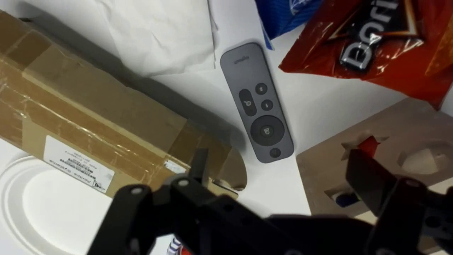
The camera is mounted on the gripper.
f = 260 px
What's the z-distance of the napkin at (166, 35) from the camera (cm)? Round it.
27 centimeters

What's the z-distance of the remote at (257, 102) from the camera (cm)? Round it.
29 centimeters

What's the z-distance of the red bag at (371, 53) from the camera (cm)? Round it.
19 centimeters

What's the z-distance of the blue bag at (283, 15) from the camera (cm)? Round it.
20 centimeters

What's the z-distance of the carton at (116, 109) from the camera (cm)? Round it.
24 centimeters

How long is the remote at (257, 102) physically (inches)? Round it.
5 inches

